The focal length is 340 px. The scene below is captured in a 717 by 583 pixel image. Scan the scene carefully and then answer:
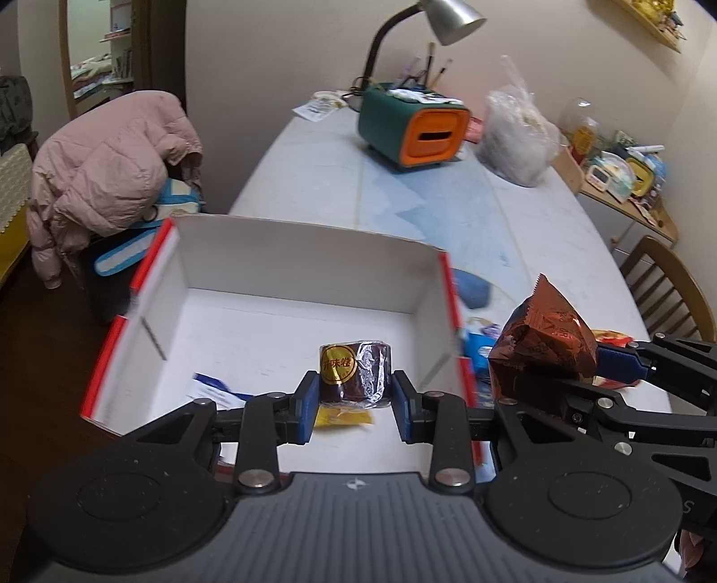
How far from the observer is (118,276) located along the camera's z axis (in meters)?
0.694

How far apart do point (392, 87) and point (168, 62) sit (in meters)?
2.271

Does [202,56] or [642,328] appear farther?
[202,56]

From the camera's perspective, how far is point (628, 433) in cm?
8.8

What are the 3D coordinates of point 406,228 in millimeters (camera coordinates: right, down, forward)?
(80, -109, 506)

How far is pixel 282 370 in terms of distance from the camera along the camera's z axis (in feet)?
1.069

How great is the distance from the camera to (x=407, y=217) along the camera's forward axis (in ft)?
1.719

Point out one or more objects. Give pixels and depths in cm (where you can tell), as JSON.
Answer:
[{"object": "pink jacket", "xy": [112, 165], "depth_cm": 61.6}, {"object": "yellow packet", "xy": [342, 419], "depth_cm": 28.1}, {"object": "brown chocolate roll", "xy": [353, 374], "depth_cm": 14.1}, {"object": "white-and-blue wrapper", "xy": [215, 390], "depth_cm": 28.2}, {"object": "open white box", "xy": [309, 268], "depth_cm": 34.5}, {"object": "clear plastic bag", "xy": [515, 134]}]

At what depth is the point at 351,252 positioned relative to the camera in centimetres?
32.9

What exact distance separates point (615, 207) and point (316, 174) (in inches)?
35.37

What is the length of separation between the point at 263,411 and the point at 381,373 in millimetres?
65

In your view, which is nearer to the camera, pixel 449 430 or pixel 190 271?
pixel 449 430

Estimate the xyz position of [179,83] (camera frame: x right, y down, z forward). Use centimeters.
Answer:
(-129.4, -158.4, 184.0)

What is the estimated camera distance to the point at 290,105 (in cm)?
97.1

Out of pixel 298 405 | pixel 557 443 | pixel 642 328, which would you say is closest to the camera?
pixel 557 443

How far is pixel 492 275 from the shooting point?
477 millimetres

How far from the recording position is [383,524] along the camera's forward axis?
49 mm

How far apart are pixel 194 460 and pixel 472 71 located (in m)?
1.144
